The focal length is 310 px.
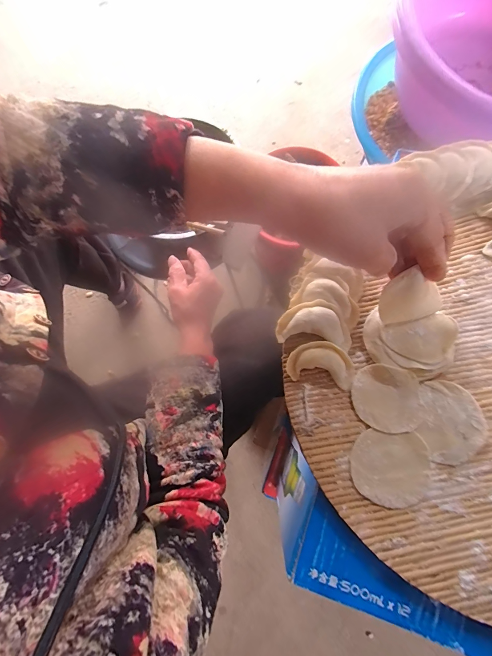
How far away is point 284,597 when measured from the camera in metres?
0.85

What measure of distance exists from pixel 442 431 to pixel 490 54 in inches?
24.56

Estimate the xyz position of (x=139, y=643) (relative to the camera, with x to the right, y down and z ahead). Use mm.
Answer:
(-55, 161, 157)

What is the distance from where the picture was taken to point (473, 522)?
0.778ft

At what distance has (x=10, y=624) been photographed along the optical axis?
135 mm

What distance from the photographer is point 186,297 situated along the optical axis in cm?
42.0

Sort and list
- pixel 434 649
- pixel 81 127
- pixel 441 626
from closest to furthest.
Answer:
pixel 81 127 < pixel 441 626 < pixel 434 649

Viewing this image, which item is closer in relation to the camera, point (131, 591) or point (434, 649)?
point (131, 591)

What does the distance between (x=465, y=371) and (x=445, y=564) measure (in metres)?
0.15

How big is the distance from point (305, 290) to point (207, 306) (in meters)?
0.18

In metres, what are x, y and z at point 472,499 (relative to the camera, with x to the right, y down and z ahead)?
(0.176, 0.133, 0.241)

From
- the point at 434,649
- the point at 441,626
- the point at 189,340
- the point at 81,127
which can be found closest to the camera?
the point at 81,127

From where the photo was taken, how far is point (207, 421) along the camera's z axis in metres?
0.37

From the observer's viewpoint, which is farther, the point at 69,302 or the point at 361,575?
the point at 69,302

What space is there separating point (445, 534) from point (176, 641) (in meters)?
0.20

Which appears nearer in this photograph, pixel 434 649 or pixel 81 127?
pixel 81 127

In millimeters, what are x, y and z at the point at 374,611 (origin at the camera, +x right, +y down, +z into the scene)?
(99, 219, 239)

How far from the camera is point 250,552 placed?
86.1 centimetres

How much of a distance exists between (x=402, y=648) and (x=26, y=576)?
1086mm

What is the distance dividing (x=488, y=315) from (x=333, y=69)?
120.5 cm

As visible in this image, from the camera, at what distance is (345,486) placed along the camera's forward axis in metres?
0.25

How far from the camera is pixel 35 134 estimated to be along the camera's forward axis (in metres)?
0.18

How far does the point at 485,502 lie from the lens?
0.24m
